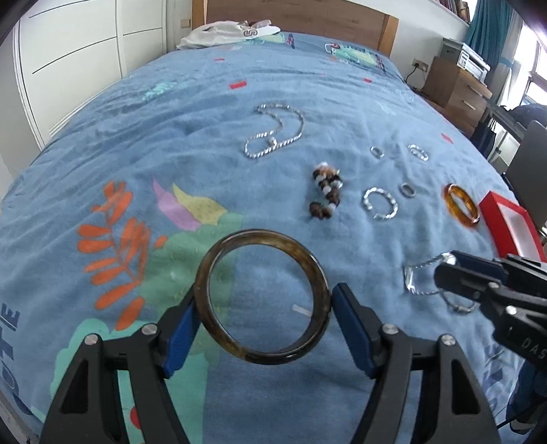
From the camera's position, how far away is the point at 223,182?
8.02 inches

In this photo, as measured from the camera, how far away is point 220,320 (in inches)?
5.26

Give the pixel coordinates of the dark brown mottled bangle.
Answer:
[262, 296]

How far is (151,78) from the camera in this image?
462 millimetres

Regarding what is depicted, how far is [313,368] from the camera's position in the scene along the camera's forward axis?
0.119 metres

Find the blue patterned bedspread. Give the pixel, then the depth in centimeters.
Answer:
(167, 131), 25.3 centimeters

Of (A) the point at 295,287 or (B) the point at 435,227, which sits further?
(B) the point at 435,227

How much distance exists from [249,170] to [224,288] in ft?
0.399

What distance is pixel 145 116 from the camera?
0.944 feet

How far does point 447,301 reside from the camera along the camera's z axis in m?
0.150

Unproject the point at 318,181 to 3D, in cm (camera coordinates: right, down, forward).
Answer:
(4.6, -4.1, 21.4)

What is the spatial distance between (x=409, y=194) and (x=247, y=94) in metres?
0.310

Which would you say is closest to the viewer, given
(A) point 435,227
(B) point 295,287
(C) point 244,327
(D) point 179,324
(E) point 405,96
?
(D) point 179,324

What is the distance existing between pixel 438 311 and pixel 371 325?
136 mm

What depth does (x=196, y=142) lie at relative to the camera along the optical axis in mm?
240

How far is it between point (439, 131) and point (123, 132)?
732mm

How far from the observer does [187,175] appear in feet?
0.672

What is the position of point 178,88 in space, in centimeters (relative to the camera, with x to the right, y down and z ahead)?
(-20.2, -29.0, 37.2)

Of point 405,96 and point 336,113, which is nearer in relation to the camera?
point 336,113
